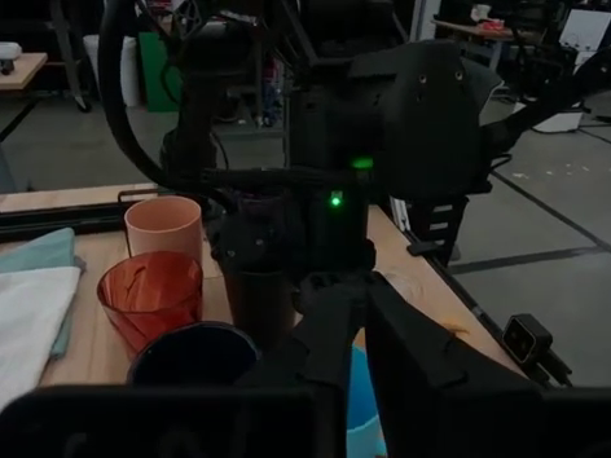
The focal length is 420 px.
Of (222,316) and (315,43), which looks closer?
(315,43)

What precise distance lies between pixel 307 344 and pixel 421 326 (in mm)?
23

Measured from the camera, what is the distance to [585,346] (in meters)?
1.679

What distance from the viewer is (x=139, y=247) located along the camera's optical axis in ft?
1.408

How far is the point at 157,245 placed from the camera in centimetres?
42.3

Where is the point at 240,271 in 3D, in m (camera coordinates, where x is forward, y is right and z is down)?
(0.367, -0.056, 0.037)

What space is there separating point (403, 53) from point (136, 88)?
14.152 ft

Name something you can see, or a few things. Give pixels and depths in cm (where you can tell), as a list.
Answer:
- peach cup (165,228)
- translucent orange cup (152,294): 42.9 cm

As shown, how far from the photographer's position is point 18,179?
2749 millimetres

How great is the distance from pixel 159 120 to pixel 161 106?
26.6 centimetres

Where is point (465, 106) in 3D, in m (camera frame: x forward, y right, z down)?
(0.216, 0.084, -0.064)

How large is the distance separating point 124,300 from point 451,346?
39.1 centimetres

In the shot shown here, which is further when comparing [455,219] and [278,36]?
[455,219]

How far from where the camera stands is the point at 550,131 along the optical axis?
4134 millimetres

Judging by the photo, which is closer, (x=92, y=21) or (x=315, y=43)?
(x=315, y=43)

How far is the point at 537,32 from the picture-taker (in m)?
3.739

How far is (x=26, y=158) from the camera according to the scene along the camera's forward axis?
302.9cm

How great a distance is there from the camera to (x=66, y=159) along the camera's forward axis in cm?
303.8
